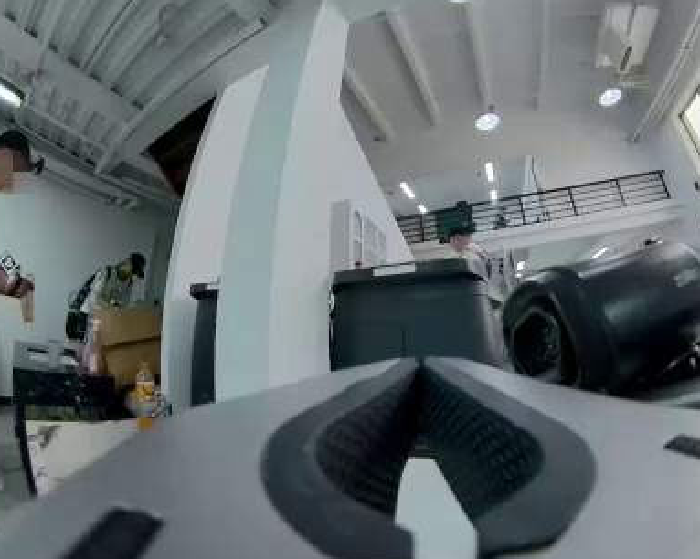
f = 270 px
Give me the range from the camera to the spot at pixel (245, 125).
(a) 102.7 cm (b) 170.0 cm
b
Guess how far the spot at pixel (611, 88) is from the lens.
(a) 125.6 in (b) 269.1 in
a
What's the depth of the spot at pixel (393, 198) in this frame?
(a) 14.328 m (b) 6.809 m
b
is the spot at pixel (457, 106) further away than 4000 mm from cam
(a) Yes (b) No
a
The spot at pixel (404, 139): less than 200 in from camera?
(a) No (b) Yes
a
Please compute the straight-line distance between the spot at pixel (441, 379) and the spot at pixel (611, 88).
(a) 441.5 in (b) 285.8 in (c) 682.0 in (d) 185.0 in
b
